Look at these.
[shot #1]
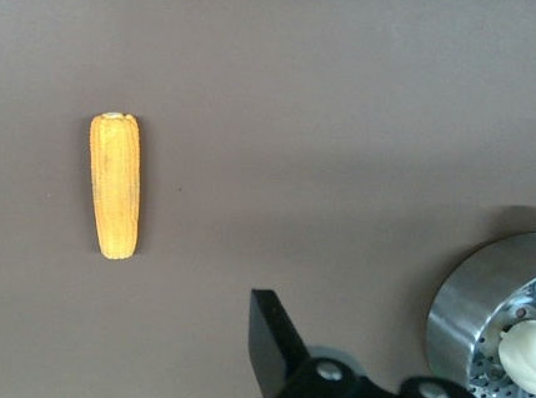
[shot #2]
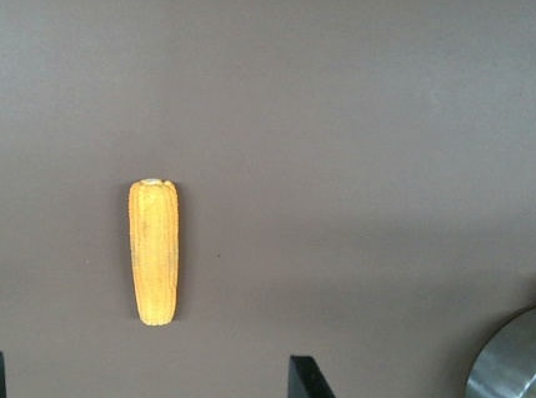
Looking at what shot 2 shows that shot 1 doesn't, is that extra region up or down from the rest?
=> up
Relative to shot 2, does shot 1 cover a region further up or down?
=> down
